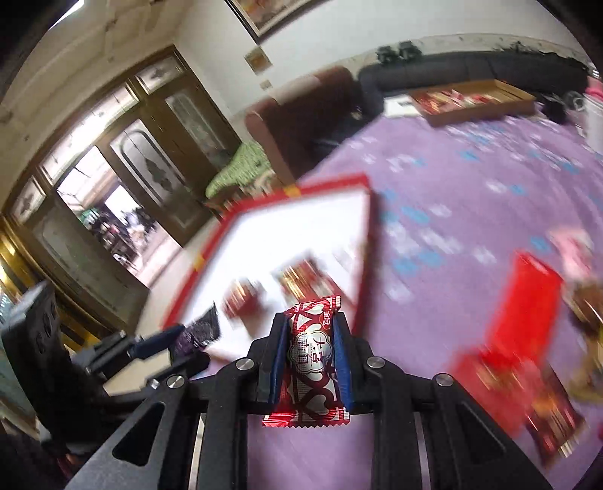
> For this image, determine the depth of the point at (459, 239). I need it in inches. Reply in plain English.
7.9 inches or so.
> Checking: how far is the point at (434, 114) from my camera right now (inches)? Reply in plain English.
Somewhere near 13.9 inches.
> Where along the depth axis is the point at (192, 166), counting from the camera (inches)? Reply in plain English.
Looks like 106.0 inches.
> The point at (459, 239) and the point at (305, 363): distance (inches)? Reply in plain English.
7.9 inches
> The point at (487, 341) or the point at (305, 363): which one is nearer the camera? Reply in plain English.
the point at (305, 363)
